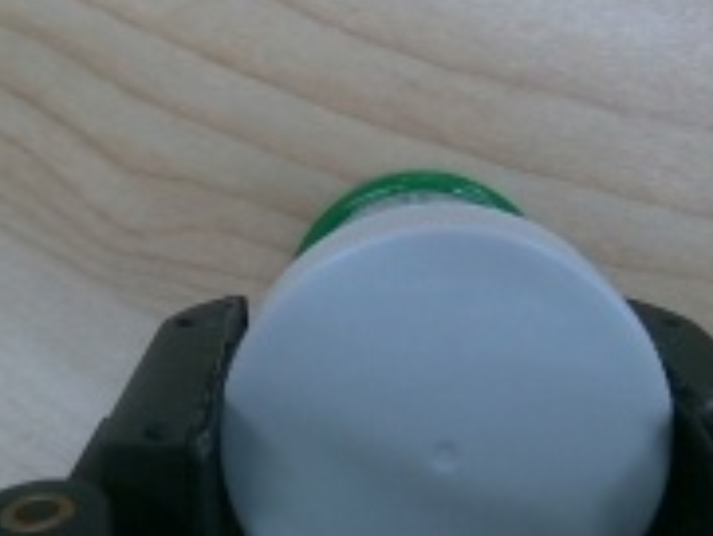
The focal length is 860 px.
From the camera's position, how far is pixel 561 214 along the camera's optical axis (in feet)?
0.405

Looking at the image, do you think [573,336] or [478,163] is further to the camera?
[478,163]

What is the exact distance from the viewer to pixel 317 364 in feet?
0.253

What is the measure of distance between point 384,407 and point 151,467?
0.021m

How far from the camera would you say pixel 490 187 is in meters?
0.123

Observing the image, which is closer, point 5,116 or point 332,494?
point 332,494

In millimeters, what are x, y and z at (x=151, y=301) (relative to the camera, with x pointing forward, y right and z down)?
(129, -31, 5)

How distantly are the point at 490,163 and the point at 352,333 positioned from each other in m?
0.054

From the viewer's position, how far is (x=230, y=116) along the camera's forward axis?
12.3 centimetres

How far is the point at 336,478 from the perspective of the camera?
7.9 cm

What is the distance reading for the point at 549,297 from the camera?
76 mm

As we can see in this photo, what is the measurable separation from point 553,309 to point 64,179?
8.0 centimetres

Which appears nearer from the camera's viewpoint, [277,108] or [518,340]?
[518,340]

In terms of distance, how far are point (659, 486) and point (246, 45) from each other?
0.079 m

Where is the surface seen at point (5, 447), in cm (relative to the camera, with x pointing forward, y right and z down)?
(13.5, -5.6, 2.9)

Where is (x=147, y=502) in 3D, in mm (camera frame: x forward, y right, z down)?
(73, -18, 20)

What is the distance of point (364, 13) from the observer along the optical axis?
11.9 centimetres

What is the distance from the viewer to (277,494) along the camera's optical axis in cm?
8.0

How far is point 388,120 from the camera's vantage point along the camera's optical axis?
122 mm

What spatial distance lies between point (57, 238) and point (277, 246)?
0.033 meters
